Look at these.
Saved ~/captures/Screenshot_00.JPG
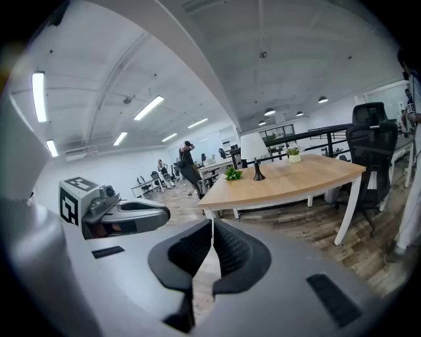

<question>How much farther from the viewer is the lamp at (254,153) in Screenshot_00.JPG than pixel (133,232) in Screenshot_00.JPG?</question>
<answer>1.8 feet</answer>
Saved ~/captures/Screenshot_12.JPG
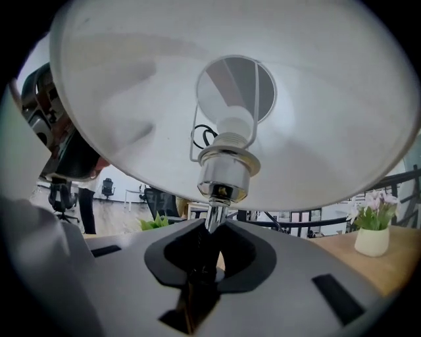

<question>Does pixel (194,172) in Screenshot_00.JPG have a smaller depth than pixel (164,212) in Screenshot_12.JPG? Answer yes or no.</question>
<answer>No</answer>
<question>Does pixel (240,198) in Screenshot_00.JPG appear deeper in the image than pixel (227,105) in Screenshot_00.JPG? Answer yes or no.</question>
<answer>No</answer>
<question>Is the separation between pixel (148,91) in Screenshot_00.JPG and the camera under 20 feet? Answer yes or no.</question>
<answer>Yes</answer>
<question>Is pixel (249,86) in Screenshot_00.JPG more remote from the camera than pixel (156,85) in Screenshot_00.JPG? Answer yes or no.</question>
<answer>Yes</answer>
